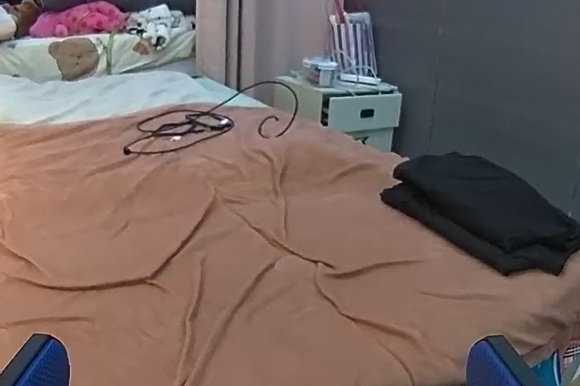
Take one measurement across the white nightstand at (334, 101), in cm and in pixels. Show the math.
True size ~ 48.5 cm
Endpoints: (290, 89), (399, 121)
Size in the image = sqrt((399 - 290)**2 + (121 - 89)**2) = 114 px
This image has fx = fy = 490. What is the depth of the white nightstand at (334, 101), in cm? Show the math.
Depth = focal length * true size / size in the image = 490 * 48.5 / 114 = 208.5 cm
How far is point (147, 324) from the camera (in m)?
0.493
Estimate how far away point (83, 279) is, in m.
0.556
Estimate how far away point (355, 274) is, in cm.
60.2
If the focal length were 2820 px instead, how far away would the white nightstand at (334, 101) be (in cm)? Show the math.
Depth = focal length * true size / size in the image = 2820 * 48.5 / 114 = 1199.7 cm
